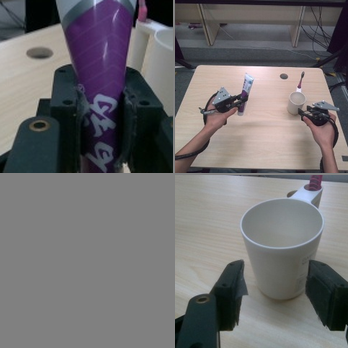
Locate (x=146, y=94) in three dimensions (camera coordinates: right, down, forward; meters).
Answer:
(0.017, 0.002, 0.075)

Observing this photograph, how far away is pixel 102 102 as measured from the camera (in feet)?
0.25

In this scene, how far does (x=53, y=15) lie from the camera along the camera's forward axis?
1476mm

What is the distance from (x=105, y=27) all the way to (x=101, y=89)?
0.02 meters

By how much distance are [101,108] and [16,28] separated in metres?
2.11

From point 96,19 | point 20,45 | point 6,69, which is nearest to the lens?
point 96,19

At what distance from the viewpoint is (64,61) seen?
0.44 meters

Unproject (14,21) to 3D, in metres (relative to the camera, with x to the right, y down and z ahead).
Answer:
(-0.616, -0.556, 2.117)

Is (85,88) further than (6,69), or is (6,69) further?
(6,69)

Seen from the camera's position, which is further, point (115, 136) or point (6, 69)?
point (6, 69)

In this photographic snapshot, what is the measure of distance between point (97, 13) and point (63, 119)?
0.03 meters

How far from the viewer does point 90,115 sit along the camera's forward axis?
7.7cm

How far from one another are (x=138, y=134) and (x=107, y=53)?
2.4cm

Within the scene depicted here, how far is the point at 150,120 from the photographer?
0.07 metres

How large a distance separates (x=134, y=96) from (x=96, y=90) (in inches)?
0.44

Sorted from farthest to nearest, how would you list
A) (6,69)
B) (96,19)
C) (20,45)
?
(20,45) → (6,69) → (96,19)

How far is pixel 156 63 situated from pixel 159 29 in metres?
0.05

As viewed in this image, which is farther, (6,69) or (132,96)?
(6,69)

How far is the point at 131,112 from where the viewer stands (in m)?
0.07

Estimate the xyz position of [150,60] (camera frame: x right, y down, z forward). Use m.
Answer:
(0.079, -0.033, 0.319)

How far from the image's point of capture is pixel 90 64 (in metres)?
0.07

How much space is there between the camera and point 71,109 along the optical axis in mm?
68

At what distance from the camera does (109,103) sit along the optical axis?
2.97 inches
